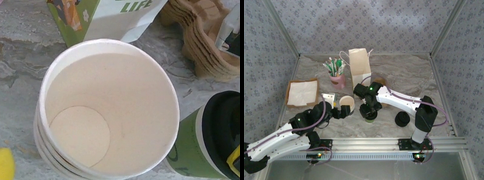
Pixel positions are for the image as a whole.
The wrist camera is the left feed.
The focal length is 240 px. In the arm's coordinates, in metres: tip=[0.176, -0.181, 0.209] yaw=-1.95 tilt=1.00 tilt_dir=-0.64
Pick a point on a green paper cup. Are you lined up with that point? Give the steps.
Green paper cup: pixel (194, 149)
Going straight down, the gripper lands at: (103, 172)
Offset right in the picture ≈ 0.122 m
Offset up in the picture ≈ 0.036 m
Picture right, in the arm's axes = (cos(yaw), sin(yaw)) = (cos(-1.95), sin(-1.95)) = (-0.370, -0.929)
Picture up, in the arm's axes = (-sin(yaw), cos(yaw)) = (0.929, -0.370)
Move = offset right × picture right + offset up × picture up = 0.122 × (-0.370, -0.929) + 0.036 × (0.929, -0.370) = (-0.012, -0.127) m
New position = tip + move = (0.176, -0.181) + (-0.012, -0.127) = (0.164, -0.308) m
Distance to move = √((-0.012)² + (-0.127)²) = 0.128 m
Lined up (within 0.02 m)? 0.128 ≥ 0.02, so no
